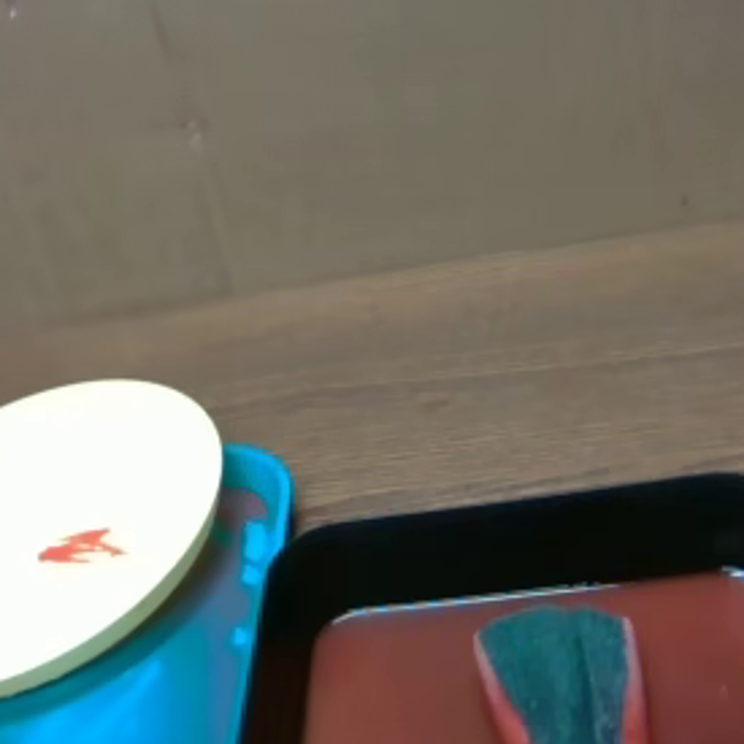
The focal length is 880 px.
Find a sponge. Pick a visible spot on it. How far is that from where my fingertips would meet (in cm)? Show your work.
Where the fingertips would meet: at (339, 621), depth ≈ 9.5 cm
Sponge: at (555, 656), depth ≈ 26.9 cm
Forward = object depth - fingertip depth = 26.9 - 9.5 = 17.4 cm
Right of the fingertips ≈ 6.6 cm
Down from the fingertips ≈ 7.5 cm
Distance = sqrt(forward^2 + right^2 + down^2) = sqrt(17.4^2 + 6.6^2 + 7.5^2) = 20.1 cm
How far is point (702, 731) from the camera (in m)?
0.27
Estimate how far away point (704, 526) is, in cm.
31.4
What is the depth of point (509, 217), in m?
0.62
